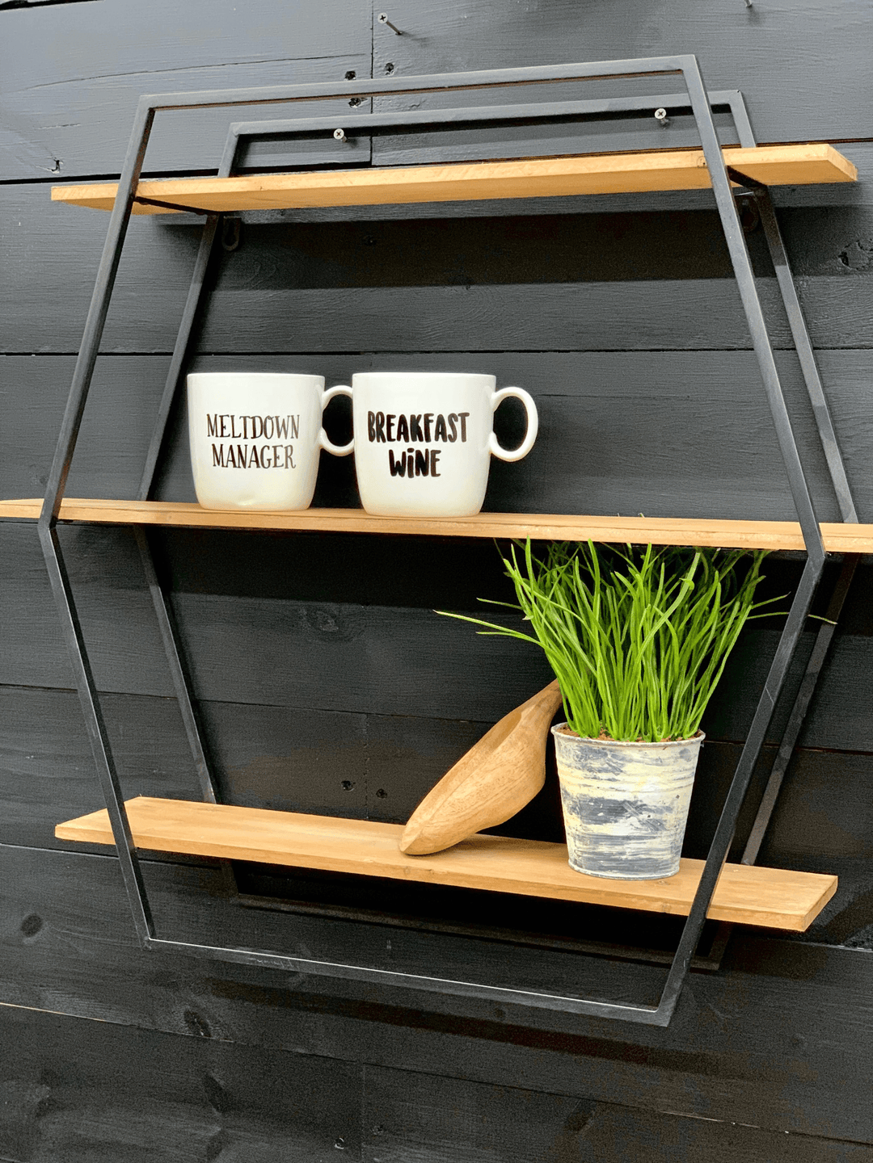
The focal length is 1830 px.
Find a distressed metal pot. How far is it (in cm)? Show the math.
Pixel: (626, 803)
Edge pixels: (610, 740), (643, 879)
Apparent size = sqrt((643 - 610)^2 + (879 - 740)^2) = 143 px
True size: about 9.3 cm
Distance = focal length * true size / apparent size = 1830 * 9.3 / 143 = 119.0 cm
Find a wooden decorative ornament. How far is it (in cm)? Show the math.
Pixel: (487, 778)
Edge pixels: (412, 855), (558, 690)
Apparent size = sqrt((558 - 412)^2 + (855 - 690)^2) = 220 px
True size: about 14.9 cm
Distance = focal length * true size / apparent size = 1830 * 14.9 / 220 = 123.9 cm
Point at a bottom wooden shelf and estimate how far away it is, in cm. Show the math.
Pixel: (451, 866)
Edge pixels: (61, 825), (823, 906)
Apparent size = sqrt((823 - 61)^2 + (906 - 825)^2) = 766 px
True size: about 52.0 cm
Distance = focal length * true size / apparent size = 1830 * 52.0 / 766 = 124.2 cm
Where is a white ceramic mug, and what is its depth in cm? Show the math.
Pixel: (428, 441)
Edge pixels: (356, 455), (538, 420)
Apparent size = sqrt((538 - 356)^2 + (455 - 420)^2) = 185 px
True size: about 12.1 cm
Distance = focal length * true size / apparent size = 1830 * 12.1 / 185 = 119.7 cm
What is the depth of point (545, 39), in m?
1.282
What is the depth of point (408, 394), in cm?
118.8
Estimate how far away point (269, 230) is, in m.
1.356
